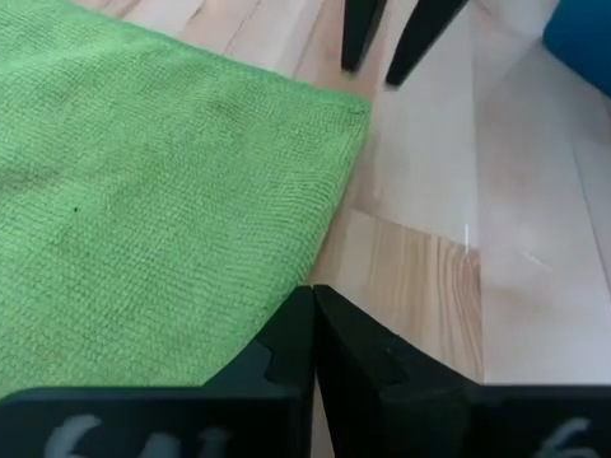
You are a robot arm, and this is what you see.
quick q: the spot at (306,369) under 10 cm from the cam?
yes
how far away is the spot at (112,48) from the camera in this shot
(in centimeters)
15.0 cm
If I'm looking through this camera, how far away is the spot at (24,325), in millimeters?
92 mm
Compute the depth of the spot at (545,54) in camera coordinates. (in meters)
0.223 m
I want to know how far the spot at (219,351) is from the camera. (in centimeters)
9.9 cm
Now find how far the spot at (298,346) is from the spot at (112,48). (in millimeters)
138 mm
